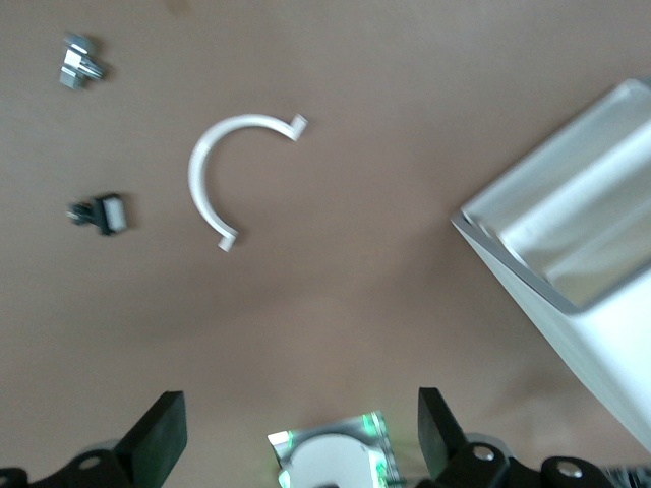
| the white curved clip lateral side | Left. |
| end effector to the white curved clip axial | 0.331 meters. |
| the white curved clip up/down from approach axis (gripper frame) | Up: 0.176 meters. |
